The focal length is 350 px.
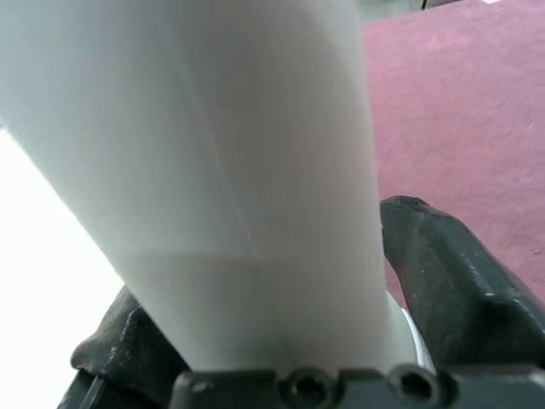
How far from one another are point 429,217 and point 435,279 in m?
0.014

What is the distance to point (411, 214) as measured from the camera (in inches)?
3.06

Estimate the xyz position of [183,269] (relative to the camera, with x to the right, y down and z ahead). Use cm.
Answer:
(-1.6, 1.3, 6.3)

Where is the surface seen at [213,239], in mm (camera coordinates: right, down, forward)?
(-10, 7, 60)

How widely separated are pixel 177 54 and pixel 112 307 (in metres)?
0.051

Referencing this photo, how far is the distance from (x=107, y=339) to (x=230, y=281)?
0.079 feet

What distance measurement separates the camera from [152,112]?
0.049 meters

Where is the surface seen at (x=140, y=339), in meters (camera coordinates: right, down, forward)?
(-0.024, 0.026, 0.064)

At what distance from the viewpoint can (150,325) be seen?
66mm

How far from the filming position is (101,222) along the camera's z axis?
61 millimetres

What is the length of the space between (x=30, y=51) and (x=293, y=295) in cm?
5.6

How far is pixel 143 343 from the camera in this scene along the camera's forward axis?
64 mm

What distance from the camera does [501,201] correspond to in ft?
0.738

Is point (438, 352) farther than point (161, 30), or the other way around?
point (438, 352)

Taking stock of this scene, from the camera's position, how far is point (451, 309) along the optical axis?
6.1 cm

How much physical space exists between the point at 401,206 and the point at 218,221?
48mm

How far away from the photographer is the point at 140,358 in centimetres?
6.2

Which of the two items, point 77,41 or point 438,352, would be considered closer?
point 77,41

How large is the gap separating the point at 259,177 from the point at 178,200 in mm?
14

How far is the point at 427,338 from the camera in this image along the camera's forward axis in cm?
6.9
